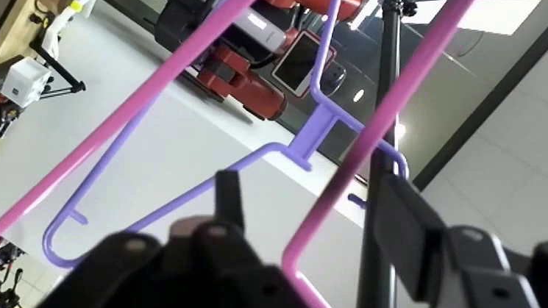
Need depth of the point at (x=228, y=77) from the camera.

249.9 cm

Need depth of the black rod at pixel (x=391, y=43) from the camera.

75.6 cm

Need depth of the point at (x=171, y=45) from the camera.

253.1 cm

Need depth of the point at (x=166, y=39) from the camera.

251.7 cm

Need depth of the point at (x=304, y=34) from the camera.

246.3 cm

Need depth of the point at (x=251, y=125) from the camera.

265.4 cm

